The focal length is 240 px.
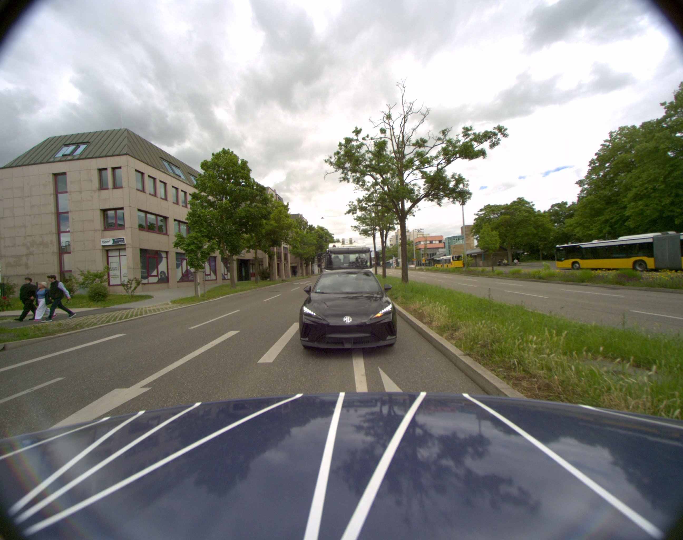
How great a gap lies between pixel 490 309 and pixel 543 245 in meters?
71.7

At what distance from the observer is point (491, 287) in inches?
650

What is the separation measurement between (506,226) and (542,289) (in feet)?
137

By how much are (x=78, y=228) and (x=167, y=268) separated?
6610mm

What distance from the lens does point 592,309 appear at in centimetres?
799

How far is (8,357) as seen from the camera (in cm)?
519

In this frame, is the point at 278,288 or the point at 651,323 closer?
the point at 651,323

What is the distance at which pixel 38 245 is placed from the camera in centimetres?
1993

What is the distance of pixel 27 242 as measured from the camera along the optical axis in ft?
65.7

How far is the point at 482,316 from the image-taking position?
20.9ft

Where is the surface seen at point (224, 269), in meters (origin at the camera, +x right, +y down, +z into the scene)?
(-15.78, -0.39, 32.08)

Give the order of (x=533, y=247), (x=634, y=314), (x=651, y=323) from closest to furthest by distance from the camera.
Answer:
1. (x=651, y=323)
2. (x=634, y=314)
3. (x=533, y=247)

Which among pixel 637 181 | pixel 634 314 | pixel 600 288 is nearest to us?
pixel 634 314

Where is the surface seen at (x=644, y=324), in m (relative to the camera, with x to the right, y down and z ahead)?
(7.54, 1.29, 5.98)

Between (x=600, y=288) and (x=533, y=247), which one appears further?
(x=533, y=247)

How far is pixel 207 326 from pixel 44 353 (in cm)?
325

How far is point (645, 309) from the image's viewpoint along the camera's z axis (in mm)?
7831

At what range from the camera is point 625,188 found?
24.2m

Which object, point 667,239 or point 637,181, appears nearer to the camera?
point 667,239

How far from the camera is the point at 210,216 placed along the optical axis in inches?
686

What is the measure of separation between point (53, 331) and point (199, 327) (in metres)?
4.68

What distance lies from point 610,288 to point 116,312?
2623 cm

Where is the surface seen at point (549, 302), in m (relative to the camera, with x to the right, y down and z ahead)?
(8.36, 1.18, 9.69)
